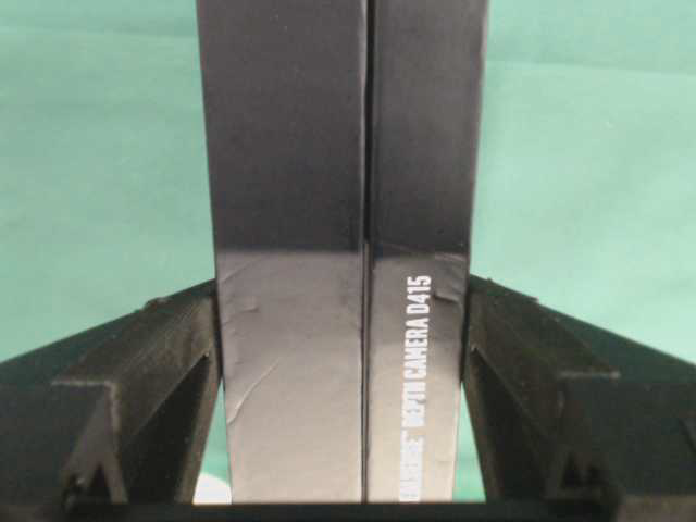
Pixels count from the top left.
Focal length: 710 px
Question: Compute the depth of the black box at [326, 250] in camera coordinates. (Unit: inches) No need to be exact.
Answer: 5in

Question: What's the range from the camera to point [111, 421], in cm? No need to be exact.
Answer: 9cm

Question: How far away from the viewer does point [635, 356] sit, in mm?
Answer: 100mm

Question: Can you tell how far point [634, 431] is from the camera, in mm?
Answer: 80mm

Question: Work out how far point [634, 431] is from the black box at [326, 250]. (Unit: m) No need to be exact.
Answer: 0.07m

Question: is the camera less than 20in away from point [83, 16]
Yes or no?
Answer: yes

